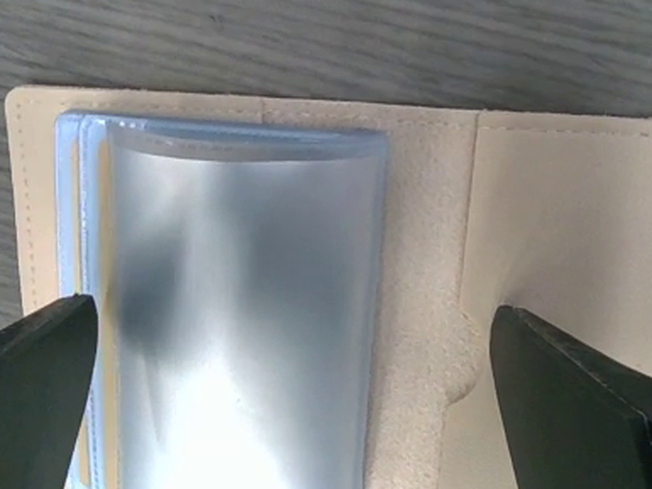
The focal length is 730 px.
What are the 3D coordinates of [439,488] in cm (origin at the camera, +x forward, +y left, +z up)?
(16.7, -2.6, -5.5)

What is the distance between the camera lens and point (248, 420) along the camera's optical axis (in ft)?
0.482

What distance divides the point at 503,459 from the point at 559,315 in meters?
0.036

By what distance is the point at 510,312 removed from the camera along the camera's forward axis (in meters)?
0.142

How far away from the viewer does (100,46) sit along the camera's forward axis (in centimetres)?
15.7

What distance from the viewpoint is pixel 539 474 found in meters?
0.122

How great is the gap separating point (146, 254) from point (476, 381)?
0.246 feet

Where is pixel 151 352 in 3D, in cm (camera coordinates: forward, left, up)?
(14.7, 3.5, -2.2)

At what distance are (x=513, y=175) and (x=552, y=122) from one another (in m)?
0.012

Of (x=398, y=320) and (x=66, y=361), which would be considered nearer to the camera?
(x=66, y=361)

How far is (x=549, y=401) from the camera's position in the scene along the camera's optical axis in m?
0.118

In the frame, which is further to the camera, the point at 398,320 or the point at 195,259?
the point at 398,320

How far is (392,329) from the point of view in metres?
0.160

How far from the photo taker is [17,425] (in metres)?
0.111

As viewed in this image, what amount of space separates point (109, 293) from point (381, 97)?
6.9 centimetres

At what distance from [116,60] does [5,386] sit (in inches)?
3.10

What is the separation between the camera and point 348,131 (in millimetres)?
150

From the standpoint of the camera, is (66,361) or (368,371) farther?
(368,371)

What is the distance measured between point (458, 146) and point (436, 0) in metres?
0.028

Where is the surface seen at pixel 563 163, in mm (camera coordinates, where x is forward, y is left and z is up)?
(144, -46, 16)

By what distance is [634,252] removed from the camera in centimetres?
14.6
